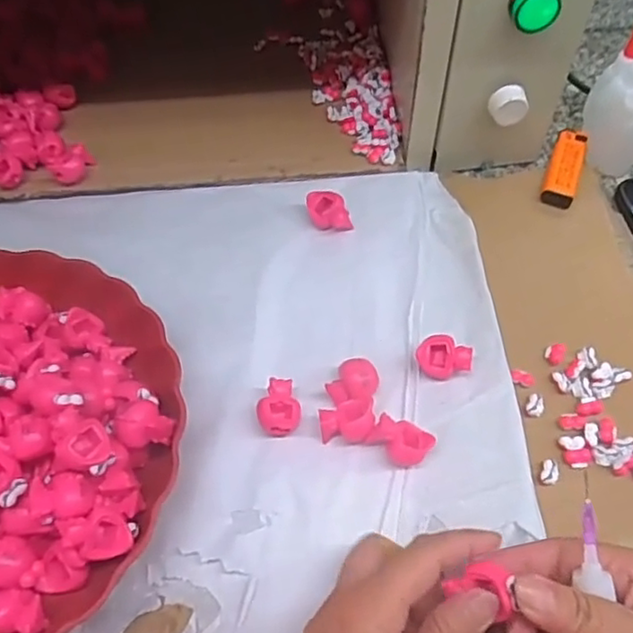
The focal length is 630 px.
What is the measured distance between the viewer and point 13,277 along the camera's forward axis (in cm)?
41.3

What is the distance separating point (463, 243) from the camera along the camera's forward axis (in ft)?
1.44

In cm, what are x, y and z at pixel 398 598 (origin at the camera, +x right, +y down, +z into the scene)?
(3.4, 11.8, 26.4)

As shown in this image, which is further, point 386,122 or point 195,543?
point 386,122

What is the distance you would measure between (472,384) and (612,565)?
0.13 m

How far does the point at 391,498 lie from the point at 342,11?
0.45 metres

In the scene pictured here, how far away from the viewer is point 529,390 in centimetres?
38.5

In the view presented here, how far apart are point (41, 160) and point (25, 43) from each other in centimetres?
14.8

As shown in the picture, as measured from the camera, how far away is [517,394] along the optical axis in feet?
1.26

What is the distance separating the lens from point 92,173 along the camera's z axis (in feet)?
1.58

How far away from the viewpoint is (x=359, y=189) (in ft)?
1.54

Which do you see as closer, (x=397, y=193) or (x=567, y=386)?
(x=567, y=386)

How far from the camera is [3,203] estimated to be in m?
0.48

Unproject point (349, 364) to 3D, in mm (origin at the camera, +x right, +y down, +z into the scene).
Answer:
(20, 29, 378)

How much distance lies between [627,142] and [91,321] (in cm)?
41.1

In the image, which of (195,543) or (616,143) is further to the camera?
(616,143)

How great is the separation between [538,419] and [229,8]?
1.527 ft

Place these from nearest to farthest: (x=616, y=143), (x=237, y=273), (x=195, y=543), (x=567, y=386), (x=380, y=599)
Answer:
1. (x=380, y=599)
2. (x=195, y=543)
3. (x=567, y=386)
4. (x=237, y=273)
5. (x=616, y=143)

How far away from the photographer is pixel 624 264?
44.7 cm

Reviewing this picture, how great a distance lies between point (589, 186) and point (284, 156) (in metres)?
0.24

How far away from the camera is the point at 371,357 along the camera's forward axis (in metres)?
0.40

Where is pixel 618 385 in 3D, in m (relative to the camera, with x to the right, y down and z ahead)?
(0.184, 0.042, 0.384)

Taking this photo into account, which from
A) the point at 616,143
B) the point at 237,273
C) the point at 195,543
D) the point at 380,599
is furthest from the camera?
the point at 616,143
